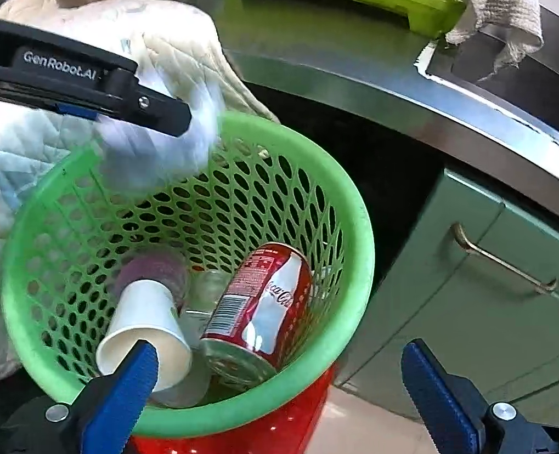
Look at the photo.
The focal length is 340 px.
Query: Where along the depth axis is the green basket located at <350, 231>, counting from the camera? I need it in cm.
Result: ~22.2 centimeters
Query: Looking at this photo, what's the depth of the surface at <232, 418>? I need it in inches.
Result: ~5.5 inches
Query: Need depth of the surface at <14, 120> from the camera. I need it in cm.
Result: ~20.6 centimeters
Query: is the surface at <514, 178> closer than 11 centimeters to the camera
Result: no
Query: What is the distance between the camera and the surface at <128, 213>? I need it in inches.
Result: ~13.2 inches
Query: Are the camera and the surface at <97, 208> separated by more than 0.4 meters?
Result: no
